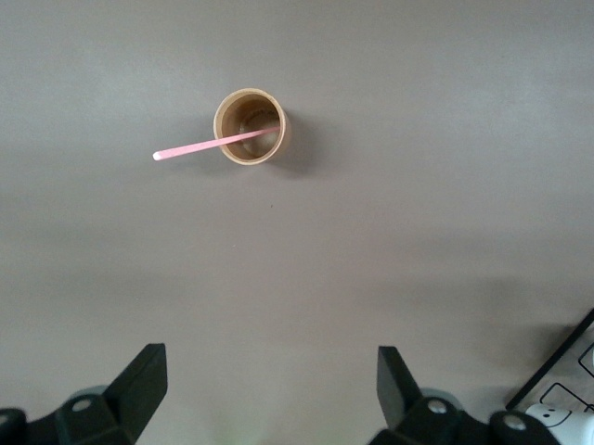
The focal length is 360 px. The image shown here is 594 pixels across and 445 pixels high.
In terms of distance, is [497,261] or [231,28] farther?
[497,261]

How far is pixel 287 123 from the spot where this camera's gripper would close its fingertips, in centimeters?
32.0

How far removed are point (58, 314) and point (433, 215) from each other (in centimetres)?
62.0

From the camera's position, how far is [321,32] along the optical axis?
480 millimetres

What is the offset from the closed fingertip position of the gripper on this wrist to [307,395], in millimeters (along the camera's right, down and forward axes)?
(25, 229, 438)

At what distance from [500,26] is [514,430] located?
53.6 centimetres

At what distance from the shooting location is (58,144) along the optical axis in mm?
525

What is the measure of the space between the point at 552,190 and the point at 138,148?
604 millimetres

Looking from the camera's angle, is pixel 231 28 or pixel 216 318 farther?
pixel 216 318

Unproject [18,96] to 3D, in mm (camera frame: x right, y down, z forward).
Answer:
(-404, -183, 512)

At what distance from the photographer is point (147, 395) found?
13.1cm

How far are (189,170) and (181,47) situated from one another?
0.549 ft

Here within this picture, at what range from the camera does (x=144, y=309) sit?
578 mm

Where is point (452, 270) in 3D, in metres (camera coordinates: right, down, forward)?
(0.233, 0.071, 0.545)

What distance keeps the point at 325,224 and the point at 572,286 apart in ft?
1.282

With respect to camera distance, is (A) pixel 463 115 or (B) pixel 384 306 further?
(B) pixel 384 306

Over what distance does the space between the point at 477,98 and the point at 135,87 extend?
0.477 m

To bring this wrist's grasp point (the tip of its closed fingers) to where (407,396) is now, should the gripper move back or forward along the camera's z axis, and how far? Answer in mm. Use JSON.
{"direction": "back", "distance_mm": 50}

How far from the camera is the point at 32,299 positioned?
0.582 metres

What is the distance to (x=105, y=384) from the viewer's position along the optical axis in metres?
0.612

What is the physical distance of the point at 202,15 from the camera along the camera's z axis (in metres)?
0.480

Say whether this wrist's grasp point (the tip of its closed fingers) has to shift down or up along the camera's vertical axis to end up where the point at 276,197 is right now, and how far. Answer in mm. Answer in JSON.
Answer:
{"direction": "up", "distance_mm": 99}

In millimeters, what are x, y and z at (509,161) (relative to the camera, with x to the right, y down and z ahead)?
(299, -89, 508)

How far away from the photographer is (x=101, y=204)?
1.779ft

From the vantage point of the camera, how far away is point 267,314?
57.2 centimetres
